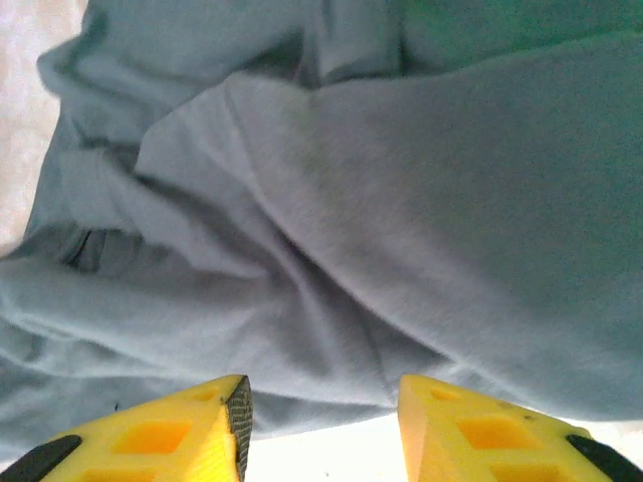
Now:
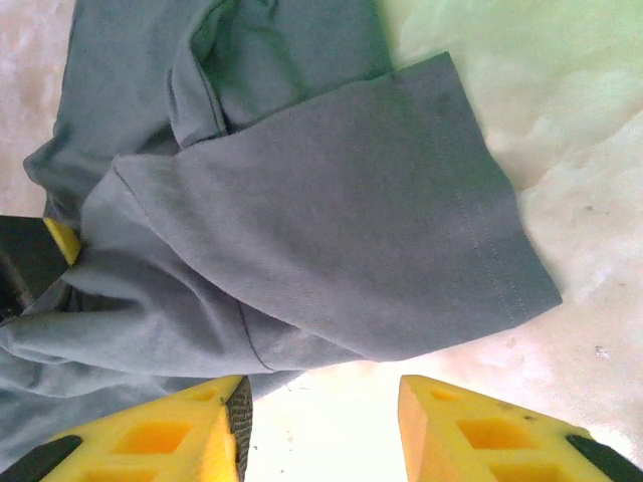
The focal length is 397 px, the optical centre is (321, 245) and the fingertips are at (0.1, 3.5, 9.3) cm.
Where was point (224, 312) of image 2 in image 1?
[343, 322]
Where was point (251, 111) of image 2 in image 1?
[448, 46]
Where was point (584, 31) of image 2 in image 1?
out of view
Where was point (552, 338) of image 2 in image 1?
out of view
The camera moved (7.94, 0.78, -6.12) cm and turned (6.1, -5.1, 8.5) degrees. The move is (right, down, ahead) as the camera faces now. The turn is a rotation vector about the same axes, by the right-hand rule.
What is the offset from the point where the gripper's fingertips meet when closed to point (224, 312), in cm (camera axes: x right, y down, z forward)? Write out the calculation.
Match in image 1: (343, 322)
Lens distortion: small
Without the rotation = (343, 322) rotated by (-6.1, 5.1, -8.5) degrees = (395, 361)
Parallax in x = 395 − 224 = 171 px
Pixels from centre = 395 − 321 = 74 px
Depth = (focal length × move right − pixels from centre × move ahead) / parallax = (397 × 7.94 − 74 × (-6.12)) / 171 = (3152.18 − (-452.88)) / 171 = 3605.06 / 171 = 21.1 cm
Right of the camera = (x − centre x) × depth / focal length = (224 − 321) × 21.1 / 397 = -5.2 cm
Down from the camera = (y − centre y) × depth / focal length = (312 − 245) × 21.1 / 397 = 3.6 cm
Offset = (right, down, depth) − fingertips = (-5.2, 3.6, 21.1) − (0.1, 3.5, 9.3) = (-5.3, 0.1, 11.8) cm
Between the fingers? no
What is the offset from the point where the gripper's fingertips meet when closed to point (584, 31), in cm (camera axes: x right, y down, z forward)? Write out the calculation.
Match in image 1: out of view, so can't triangulate
Estimated depth ≈ 15.9 cm
Right of the camera ≈ 10.7 cm
Down from the camera ≈ -8.7 cm
Offset = (right, down, depth) − fingertips = (10.7, -8.7, 15.9) − (0.1, 3.5, 9.3) = (10.6, -12.2, 6.6) cm
Between the fingers? no
